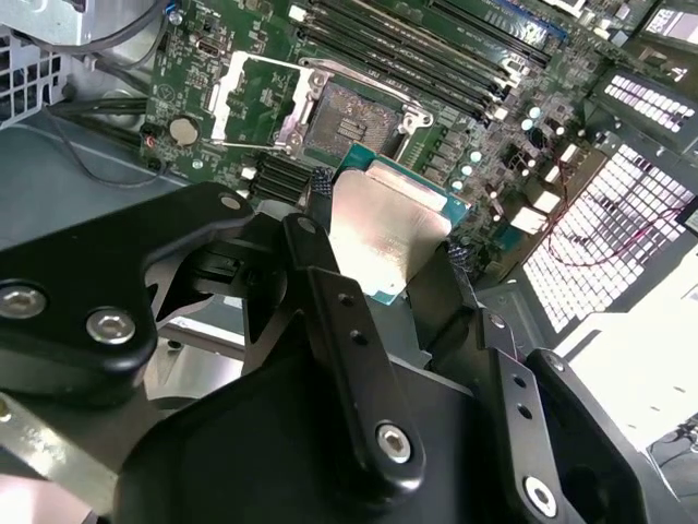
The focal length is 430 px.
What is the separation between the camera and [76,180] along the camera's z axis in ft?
0.965

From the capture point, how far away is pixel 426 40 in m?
0.281

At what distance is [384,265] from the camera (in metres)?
0.151

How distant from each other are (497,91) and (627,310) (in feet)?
0.537

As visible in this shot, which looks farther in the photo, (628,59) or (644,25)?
(644,25)

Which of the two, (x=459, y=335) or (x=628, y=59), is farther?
(x=628, y=59)

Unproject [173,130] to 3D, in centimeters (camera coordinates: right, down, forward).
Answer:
(-12.7, -9.5, 31.7)

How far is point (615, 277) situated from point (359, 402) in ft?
0.798

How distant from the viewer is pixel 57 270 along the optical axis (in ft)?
0.220

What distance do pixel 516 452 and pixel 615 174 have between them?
27.0 cm

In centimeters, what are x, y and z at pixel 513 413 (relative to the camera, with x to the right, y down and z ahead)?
(3.1, 2.9, 8.1)

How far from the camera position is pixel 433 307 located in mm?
136

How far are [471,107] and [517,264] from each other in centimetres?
12.9

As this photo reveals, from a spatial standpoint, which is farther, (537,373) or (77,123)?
(77,123)

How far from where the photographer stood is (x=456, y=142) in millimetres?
320

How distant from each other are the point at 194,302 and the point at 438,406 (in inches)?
2.50

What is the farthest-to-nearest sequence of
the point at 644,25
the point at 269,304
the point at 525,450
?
the point at 644,25, the point at 269,304, the point at 525,450

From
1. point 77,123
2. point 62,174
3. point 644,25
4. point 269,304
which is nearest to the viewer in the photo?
point 269,304

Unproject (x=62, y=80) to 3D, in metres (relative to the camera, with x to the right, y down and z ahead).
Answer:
(-0.206, -0.130, 0.311)

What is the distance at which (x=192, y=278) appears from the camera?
0.339 feet

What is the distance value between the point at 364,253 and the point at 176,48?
0.763ft

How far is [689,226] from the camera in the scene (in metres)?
0.208

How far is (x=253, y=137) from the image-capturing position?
1.064 ft
